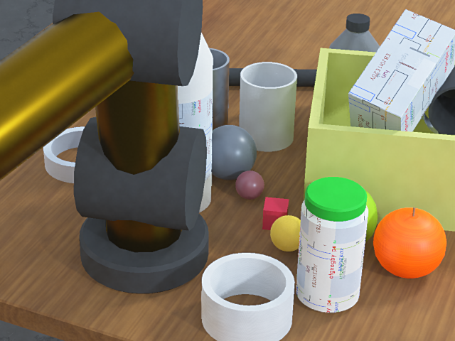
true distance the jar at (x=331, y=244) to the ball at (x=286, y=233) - 12.3 cm
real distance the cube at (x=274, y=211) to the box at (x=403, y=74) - 20.9 cm
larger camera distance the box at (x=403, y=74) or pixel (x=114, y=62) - The box at (x=403, y=74)
